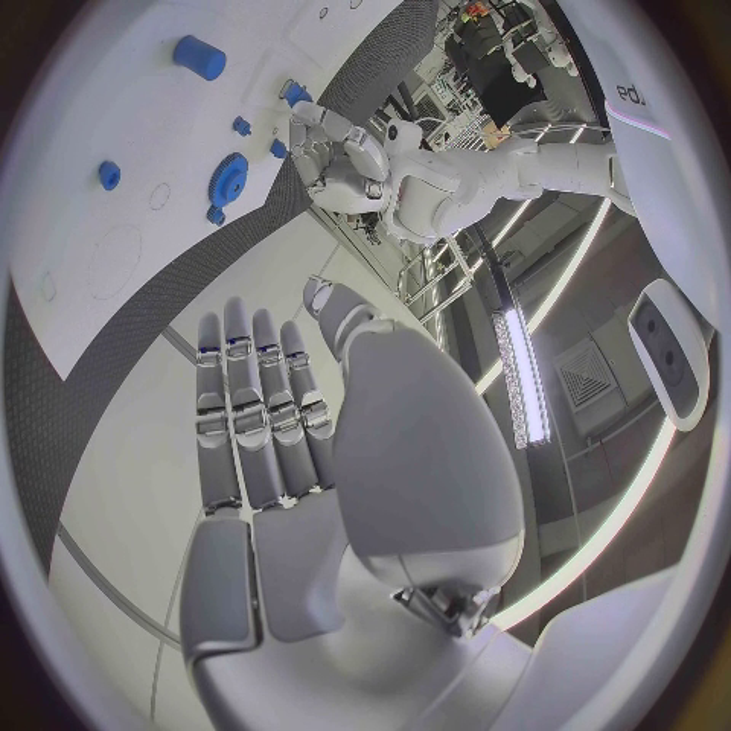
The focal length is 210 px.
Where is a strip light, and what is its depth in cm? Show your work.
Location: (520, 379)
Edges: (510, 309), (534, 443)
Apparent size = sqrt((534 - 510)^2 + (443 - 309)^2) = 136 px
True size ≈ 36.3 cm
Depth = focal length * true size / apparent size = 210 * 36.3 / 136 = 56.1 cm
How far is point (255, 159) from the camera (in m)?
0.225
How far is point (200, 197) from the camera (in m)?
0.177
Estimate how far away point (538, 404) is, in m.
0.480
